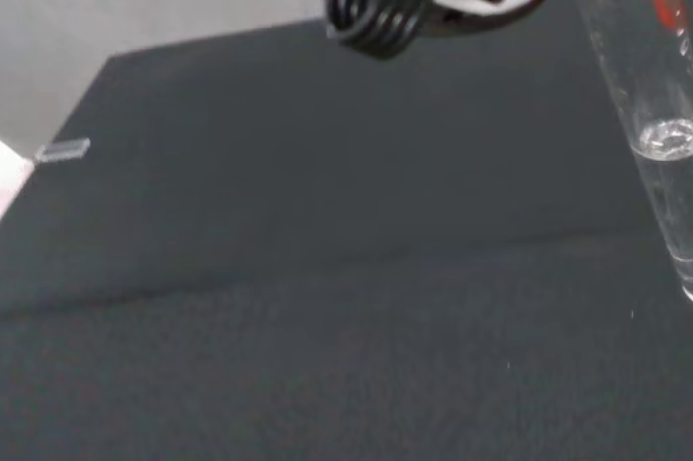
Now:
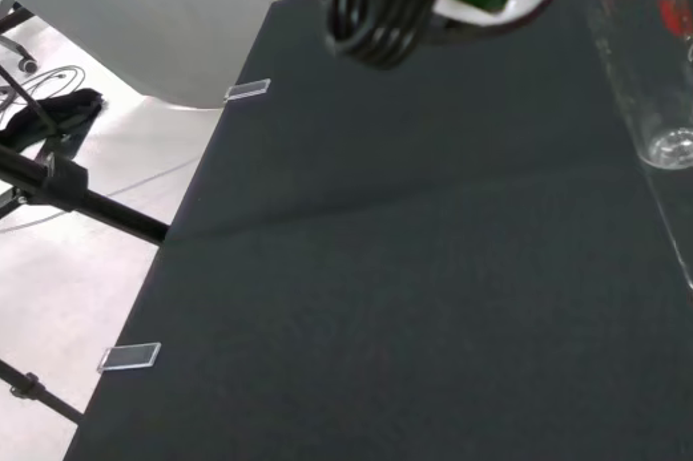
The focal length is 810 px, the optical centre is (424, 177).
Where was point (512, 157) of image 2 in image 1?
[341, 248]
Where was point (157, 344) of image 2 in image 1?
out of view
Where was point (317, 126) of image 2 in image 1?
[131, 199]
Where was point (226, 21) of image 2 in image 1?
[84, 77]
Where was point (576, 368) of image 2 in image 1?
out of view
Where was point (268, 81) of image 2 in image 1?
[87, 143]
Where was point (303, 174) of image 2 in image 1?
[105, 254]
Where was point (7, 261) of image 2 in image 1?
out of view
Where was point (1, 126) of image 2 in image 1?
out of view
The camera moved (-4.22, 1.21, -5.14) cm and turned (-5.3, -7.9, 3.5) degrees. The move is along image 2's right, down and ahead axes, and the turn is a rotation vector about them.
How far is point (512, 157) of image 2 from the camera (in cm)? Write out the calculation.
Same point in image 1: (341, 248)
Lens distortion: small
Without the rotation = (341, 248) rotated by (5.3, 7.9, -3.5) degrees = (455, 174)
Shift in x = 455 - 512 = -57 px
Pixels from centre = 455 - 424 = 31 px
Depth = (focal length * move right - pixels from centre * move ahead) / shift = (810 * (-4.22) - 31 * (-5.14)) / (-57) = (-3418.2 - (-159.34)) / (-57) = -3258.86 / (-57) = 57.2 cm
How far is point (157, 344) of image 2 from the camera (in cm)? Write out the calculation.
Same point in image 1: out of view, so can't triangulate
Estimated depth ~ 56.9 cm
